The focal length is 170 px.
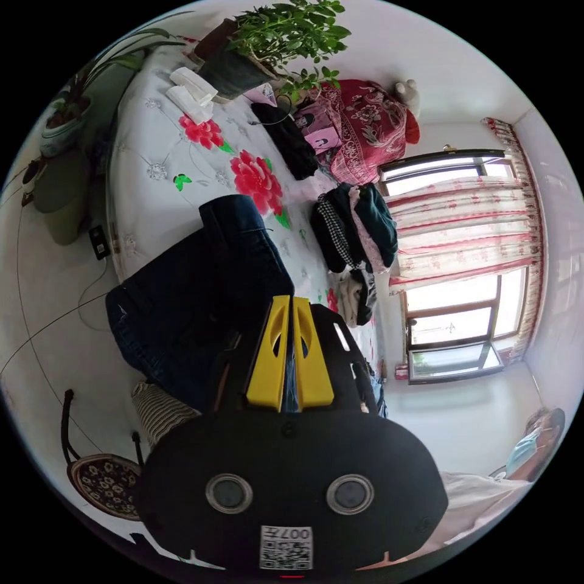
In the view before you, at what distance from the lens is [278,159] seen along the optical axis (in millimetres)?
505

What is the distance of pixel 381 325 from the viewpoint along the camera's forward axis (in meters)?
2.253

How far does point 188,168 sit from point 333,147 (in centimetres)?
97.5

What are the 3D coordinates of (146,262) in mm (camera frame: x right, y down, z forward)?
(-204, -47, 178)

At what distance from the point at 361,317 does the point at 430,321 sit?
2178 mm

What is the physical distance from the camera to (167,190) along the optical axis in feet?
0.622

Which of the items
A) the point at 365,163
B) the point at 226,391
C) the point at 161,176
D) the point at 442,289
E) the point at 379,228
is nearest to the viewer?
the point at 226,391

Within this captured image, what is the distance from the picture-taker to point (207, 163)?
0.841 ft

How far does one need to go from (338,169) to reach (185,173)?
1.174 meters

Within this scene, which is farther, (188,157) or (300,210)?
(300,210)

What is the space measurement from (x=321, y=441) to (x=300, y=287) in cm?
48.9

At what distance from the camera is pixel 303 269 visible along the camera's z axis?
55.1 centimetres

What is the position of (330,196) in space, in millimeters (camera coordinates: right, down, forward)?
(128, -369, 563)

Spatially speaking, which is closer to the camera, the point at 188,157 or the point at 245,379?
the point at 245,379

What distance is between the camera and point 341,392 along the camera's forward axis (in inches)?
2.47

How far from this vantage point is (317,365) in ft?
0.244

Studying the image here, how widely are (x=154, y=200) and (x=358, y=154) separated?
1.237 metres

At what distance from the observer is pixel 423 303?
6.760 ft

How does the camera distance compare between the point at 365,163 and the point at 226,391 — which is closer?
the point at 226,391

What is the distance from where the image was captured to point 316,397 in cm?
6.1

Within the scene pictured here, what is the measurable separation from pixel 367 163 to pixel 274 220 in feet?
3.796

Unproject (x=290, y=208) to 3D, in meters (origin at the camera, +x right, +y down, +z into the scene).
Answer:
(-0.016, -0.293, 0.526)

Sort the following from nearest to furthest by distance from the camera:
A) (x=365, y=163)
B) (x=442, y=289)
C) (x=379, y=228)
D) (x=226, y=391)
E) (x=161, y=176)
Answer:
(x=226, y=391) < (x=161, y=176) < (x=379, y=228) < (x=365, y=163) < (x=442, y=289)
